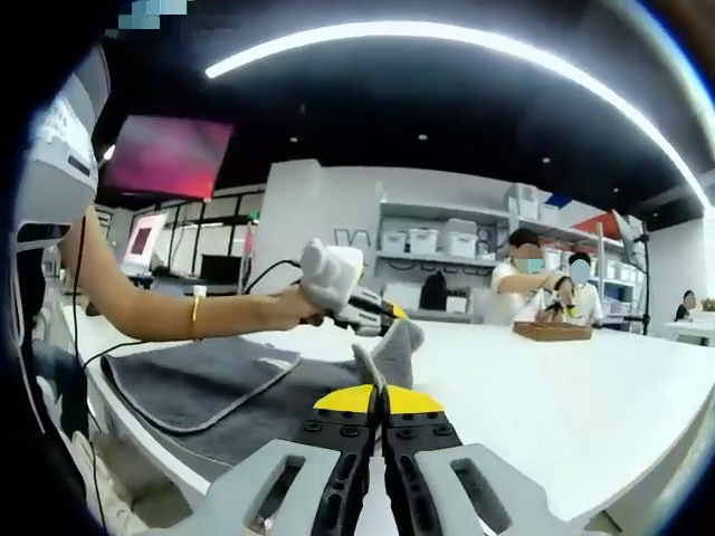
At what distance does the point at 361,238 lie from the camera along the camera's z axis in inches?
115.02

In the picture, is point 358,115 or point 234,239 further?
point 234,239

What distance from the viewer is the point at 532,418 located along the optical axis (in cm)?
22.4

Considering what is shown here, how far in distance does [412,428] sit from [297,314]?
25.2 cm

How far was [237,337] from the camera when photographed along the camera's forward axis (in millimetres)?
519

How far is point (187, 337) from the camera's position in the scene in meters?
0.24

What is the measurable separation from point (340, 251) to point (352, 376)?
0.766ft

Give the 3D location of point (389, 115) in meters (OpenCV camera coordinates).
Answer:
(0.228, -1.932, 2.313)

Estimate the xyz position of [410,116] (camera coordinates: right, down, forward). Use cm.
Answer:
(48.0, -192.1, 229.8)

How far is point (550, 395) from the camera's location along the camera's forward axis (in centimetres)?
28.0

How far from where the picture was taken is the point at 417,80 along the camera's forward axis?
1765 mm

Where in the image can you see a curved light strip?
(447,34)

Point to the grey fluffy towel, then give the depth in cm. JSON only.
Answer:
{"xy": [223, 385], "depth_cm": 26.3}

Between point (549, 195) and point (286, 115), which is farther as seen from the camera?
point (549, 195)

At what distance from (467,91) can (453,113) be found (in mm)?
387

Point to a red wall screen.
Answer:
[168, 156]

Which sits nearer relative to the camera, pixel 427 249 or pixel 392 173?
pixel 427 249

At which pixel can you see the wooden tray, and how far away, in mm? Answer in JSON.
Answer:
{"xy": [553, 331], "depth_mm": 795}

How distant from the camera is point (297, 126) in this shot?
248.3 centimetres

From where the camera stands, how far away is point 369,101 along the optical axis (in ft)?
6.91

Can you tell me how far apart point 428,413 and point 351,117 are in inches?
120.07
